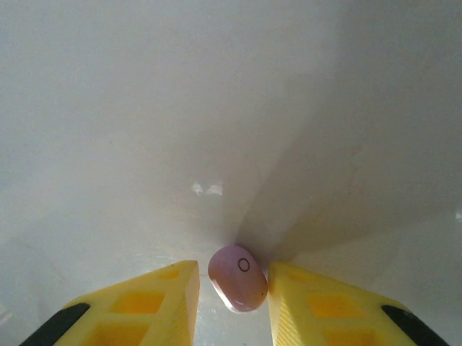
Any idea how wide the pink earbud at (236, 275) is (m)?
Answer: 0.016 meters
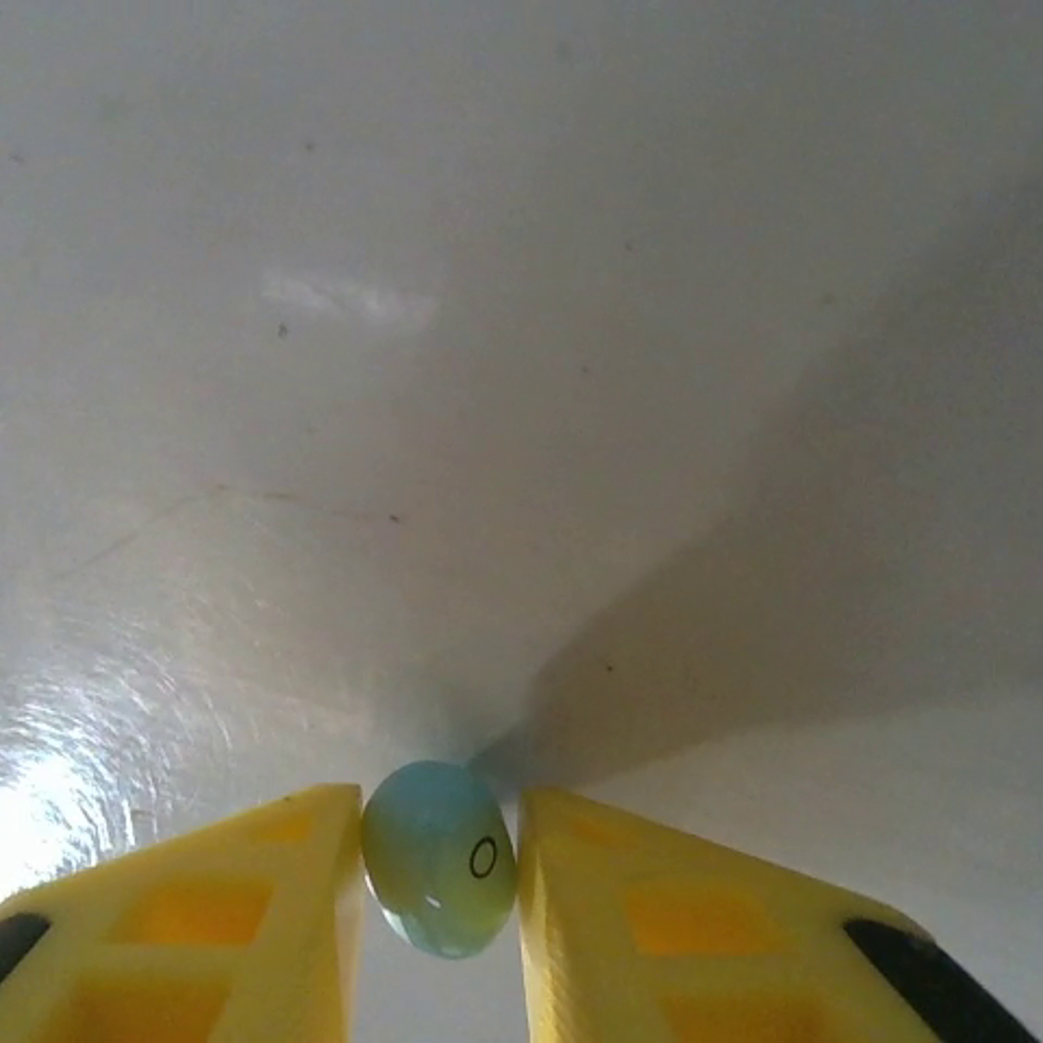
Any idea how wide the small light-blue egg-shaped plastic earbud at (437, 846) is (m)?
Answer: 0.016 meters
